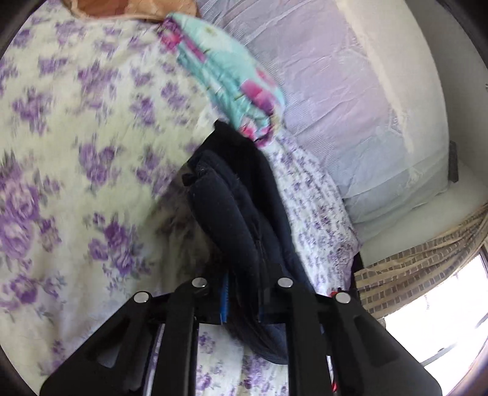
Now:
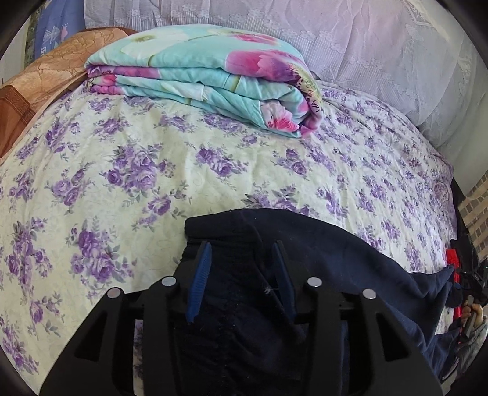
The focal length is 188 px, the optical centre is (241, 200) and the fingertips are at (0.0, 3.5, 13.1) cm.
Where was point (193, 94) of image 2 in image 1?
[213, 86]
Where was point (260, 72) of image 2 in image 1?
[255, 98]
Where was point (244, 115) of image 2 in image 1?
[230, 115]
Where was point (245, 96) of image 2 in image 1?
[239, 105]
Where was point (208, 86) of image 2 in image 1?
[224, 88]
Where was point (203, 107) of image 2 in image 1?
[213, 97]
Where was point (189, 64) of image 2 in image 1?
[225, 69]
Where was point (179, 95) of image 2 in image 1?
[205, 82]
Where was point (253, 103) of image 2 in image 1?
[240, 112]
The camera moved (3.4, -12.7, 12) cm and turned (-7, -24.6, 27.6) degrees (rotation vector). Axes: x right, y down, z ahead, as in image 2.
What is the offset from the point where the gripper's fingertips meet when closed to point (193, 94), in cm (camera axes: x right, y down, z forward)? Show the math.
Match in image 1: (213, 86)
Lens distortion: too large to triangulate
Depth ≈ 23.8 cm
Right of the camera ≈ -7.1 cm
Down from the camera ≈ -15.5 cm
From the fingertips = (right, down, depth) − fingertips = (-7.1, -15.5, 23.8) − (0.0, 3.5, 13.1) = (-7.1, -19.0, 10.7) cm
Is that point where the fingertips would close? no
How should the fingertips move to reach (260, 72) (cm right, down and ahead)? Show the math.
Match in image 1: (255, 98)
Lens distortion: too large to triangulate
Depth ≈ 21.3 cm
Right of the camera ≈ 2.6 cm
Down from the camera ≈ -17.5 cm
From the fingertips = (right, down, depth) − fingertips = (2.6, -17.5, 21.3) − (0.0, 3.5, 13.1) = (2.6, -21.0, 8.2) cm
Is that point where the fingertips would close? no
